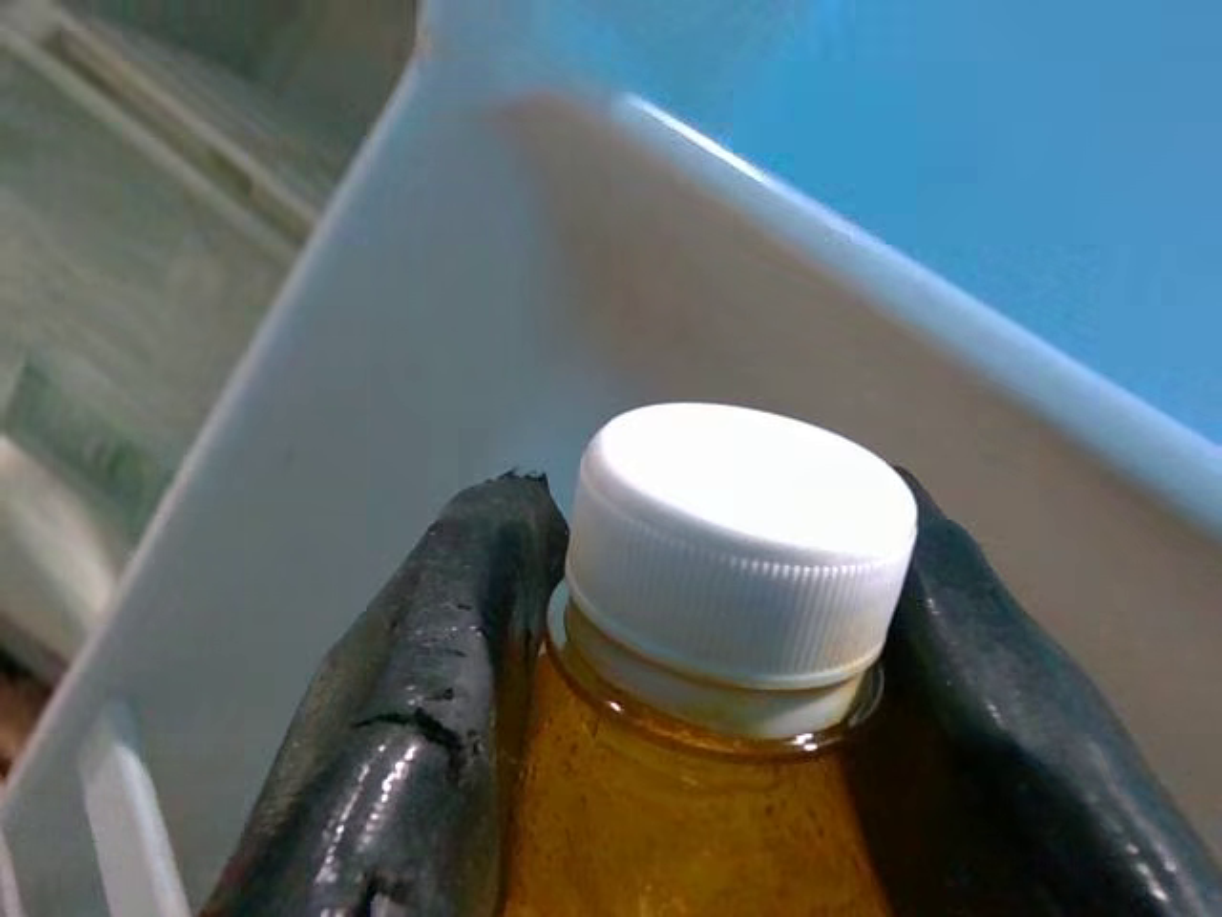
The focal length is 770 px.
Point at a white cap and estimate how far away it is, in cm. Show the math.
Pixel: (741, 512)
Edge pixels: (576, 501), (898, 589)
Apparent span = sqrt((898 - 576)^2 + (589 - 501)^2) = 334 px
Real span: about 2.8 cm
Depth = focal length * real span / apparent span = 770 * 2.8 / 334 = 6.5 cm
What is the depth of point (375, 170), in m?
0.163
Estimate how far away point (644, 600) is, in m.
0.061
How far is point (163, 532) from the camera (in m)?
0.192
